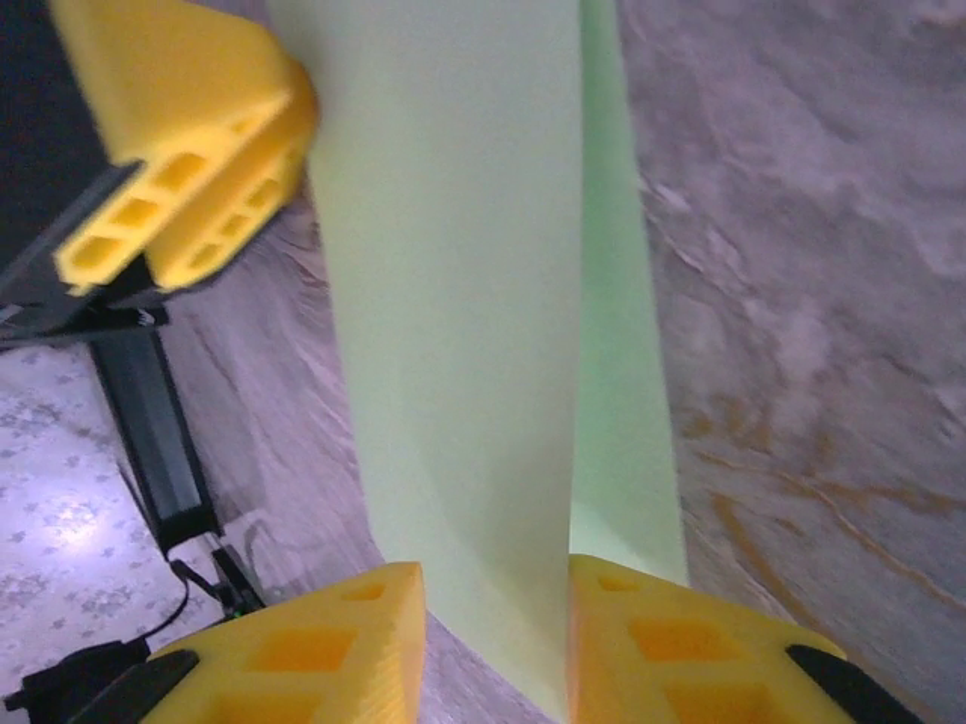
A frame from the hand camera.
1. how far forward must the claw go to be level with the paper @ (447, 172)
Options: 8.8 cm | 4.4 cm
4.4 cm
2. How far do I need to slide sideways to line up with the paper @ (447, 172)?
0.8 cm to the left
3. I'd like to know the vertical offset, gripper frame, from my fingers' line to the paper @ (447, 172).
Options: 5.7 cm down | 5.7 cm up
5.7 cm up
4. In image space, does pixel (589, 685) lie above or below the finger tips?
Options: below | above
below
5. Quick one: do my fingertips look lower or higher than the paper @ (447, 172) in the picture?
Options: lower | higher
lower
